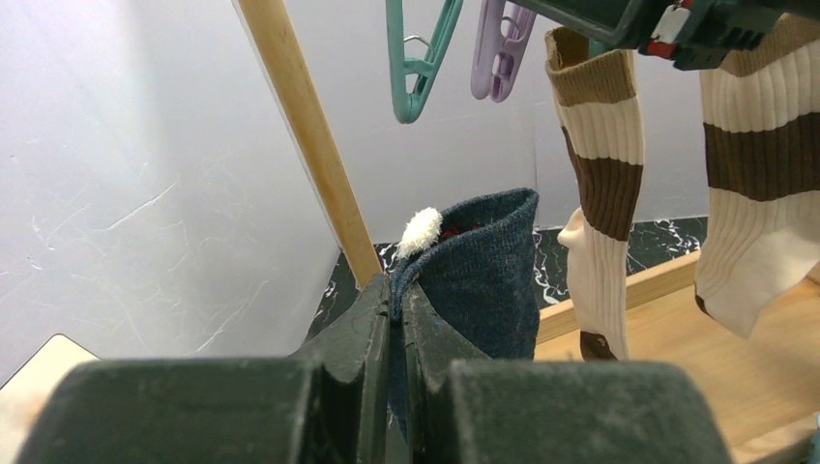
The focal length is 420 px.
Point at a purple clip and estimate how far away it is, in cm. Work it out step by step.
Position in the image: (490, 81)
Edges: (476, 45), (521, 59)
Size in the image = sqrt((521 - 476)**2 + (59 - 45)**2) = 47 px
True size ~ 2.2 cm
Distance = focal length * true size / size in the image = 420 * 2.2 / 47 = 19.7 cm
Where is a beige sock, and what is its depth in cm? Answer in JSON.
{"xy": [761, 91], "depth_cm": 23.4}
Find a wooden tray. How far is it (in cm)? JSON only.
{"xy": [755, 374], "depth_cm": 46.3}
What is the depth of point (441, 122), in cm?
68.0
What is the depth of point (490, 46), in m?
0.185
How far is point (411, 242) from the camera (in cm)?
13.6
